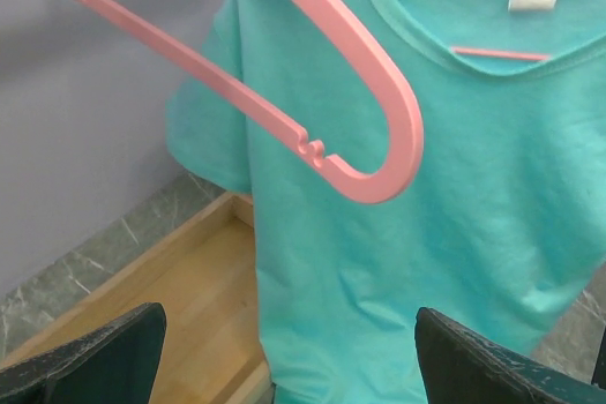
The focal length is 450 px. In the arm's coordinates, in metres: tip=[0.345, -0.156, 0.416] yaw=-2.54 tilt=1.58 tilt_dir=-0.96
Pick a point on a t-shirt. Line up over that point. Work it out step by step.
T-shirt: pixel (539, 180)
Spot straight below the gripper: below the image
Offset right in the image ≈ 0.197 m
Offset up in the image ≈ 0.196 m
Image right, in the arm's axes = (cos(yaw), sin(yaw)) = (cos(-2.54), sin(-2.54)) = (-0.824, -0.566)
Image up, in the arm's axes = (-sin(yaw), cos(yaw)) = (0.566, -0.824)
Move = offset right × image right + offset up × image up = 0.197 × (-0.824, -0.566) + 0.196 × (0.566, -0.824) = (-0.051, -0.273) m
Target = tip + move = (0.345, -0.156) + (-0.051, -0.273) = (0.294, -0.429) m
Distance to move = √((-0.051)² + (-0.273)²) = 0.278 m
Lined up before the move (within 0.02 m)? 0.278 ≥ 0.02, so no
